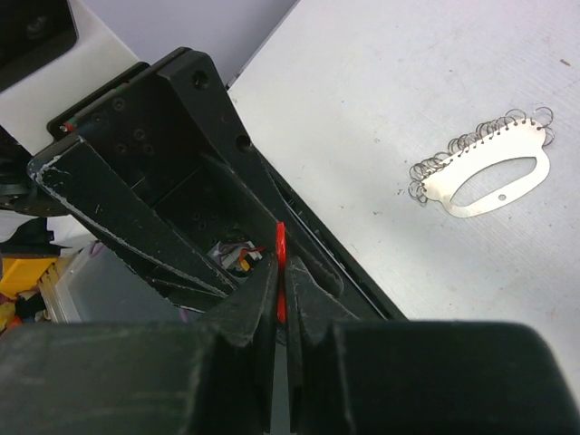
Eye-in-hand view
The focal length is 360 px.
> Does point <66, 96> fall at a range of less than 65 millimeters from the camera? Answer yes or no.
No.
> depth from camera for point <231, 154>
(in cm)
16.0 centimeters.
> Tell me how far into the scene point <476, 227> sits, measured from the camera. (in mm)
432 millimeters.
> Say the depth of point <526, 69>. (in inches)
17.0 inches.
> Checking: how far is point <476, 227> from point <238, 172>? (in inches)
14.6 inches.
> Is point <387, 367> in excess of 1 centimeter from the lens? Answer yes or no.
Yes.
